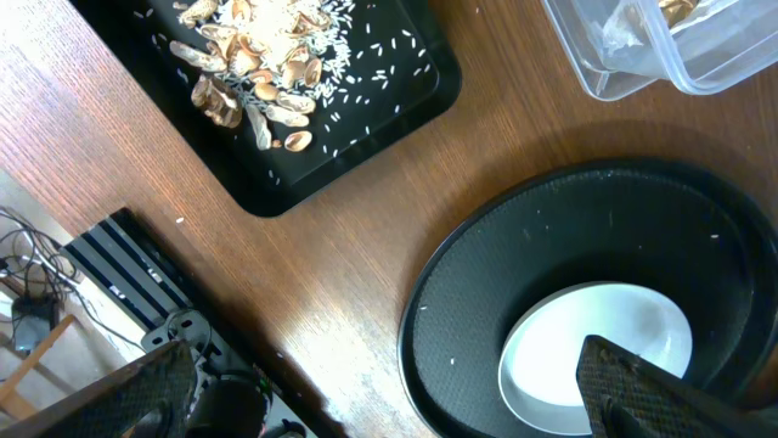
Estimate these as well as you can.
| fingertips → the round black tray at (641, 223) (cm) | 33.8 |
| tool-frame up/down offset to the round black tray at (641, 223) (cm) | 8.4 down |
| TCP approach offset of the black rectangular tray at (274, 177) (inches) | 9.4 |
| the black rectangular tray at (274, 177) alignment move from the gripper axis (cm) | 9.7 to the left and 4.0 down |
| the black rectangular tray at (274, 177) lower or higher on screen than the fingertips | higher |
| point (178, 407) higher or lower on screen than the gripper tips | lower |
